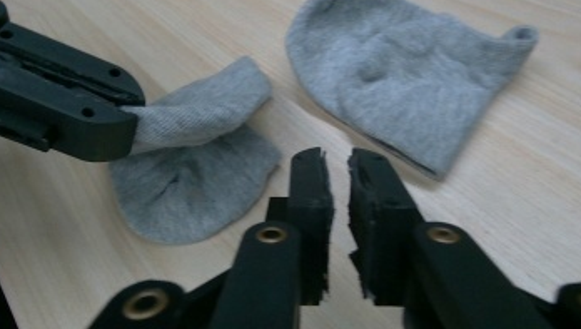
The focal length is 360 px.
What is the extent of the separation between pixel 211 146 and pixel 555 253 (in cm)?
14.0

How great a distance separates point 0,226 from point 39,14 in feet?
0.538

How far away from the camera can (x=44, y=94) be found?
104 millimetres

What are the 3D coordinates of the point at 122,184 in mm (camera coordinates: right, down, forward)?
(-74, 9, 164)

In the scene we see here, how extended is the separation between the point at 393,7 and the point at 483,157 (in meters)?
0.086

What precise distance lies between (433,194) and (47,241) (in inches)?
6.50

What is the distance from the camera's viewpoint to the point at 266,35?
20.3 cm

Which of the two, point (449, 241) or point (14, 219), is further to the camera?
point (14, 219)

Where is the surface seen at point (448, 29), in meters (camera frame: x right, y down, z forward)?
(0.071, -0.061, 0.157)

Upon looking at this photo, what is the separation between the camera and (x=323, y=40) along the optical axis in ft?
0.580

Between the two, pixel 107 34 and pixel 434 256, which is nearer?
pixel 434 256

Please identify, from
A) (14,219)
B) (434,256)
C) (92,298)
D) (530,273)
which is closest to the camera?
(434,256)

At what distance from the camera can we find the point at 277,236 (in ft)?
0.225

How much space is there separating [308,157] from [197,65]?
0.136 meters

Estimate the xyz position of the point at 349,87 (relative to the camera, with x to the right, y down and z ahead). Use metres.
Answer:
(0.026, -0.034, 0.158)

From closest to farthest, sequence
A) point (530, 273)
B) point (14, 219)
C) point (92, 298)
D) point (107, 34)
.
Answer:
point (530, 273), point (92, 298), point (14, 219), point (107, 34)

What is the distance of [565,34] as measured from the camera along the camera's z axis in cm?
16.6

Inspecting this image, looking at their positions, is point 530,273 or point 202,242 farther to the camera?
point 202,242

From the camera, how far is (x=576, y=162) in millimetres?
135

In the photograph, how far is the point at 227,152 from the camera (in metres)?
0.162

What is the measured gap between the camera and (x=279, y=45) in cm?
19.7

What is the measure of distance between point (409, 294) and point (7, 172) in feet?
0.667

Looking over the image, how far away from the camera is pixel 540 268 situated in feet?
0.396
